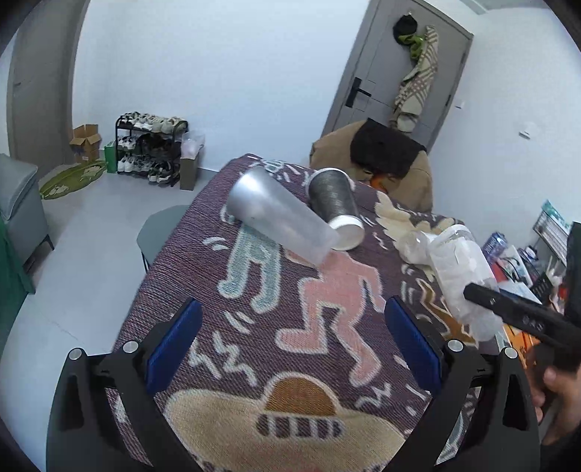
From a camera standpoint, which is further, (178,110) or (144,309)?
(178,110)

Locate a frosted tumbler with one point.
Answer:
[277, 216]

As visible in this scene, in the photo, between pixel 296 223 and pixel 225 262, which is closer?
pixel 225 262

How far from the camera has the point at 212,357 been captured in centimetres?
18.3

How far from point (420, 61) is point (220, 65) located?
142.8 cm

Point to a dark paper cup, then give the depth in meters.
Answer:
[335,204], 0.352 meters

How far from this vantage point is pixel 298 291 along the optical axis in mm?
278

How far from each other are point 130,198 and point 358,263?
1.705 metres

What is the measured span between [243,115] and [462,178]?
161.5 cm

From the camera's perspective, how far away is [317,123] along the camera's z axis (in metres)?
1.533

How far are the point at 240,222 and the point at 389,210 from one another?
357 mm

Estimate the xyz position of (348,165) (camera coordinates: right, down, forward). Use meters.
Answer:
(0.265, -0.323, 0.990)

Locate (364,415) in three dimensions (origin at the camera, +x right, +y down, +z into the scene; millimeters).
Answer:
(73, 181, 168)

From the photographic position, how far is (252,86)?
1.371 meters

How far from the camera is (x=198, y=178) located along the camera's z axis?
1.757 meters

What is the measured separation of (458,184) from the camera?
120.2cm

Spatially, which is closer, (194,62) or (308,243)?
(308,243)

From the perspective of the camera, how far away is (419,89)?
3.761ft

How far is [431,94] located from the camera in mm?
1257
